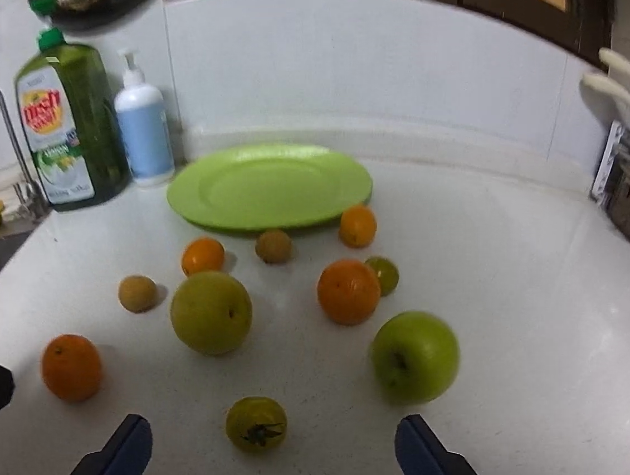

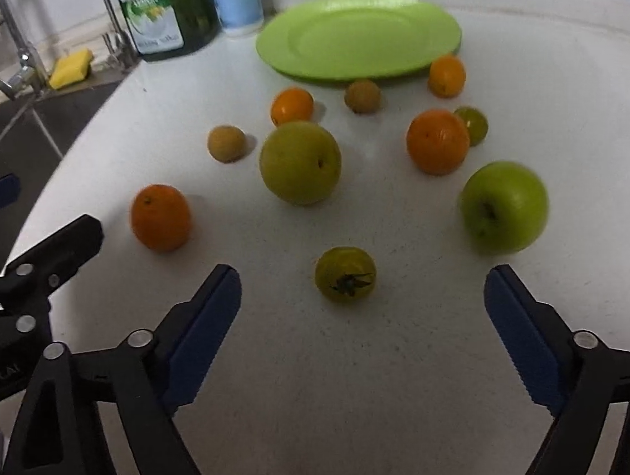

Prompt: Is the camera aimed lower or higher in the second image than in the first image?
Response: lower

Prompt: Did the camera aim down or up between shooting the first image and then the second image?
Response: down

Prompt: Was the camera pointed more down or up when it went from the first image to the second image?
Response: down

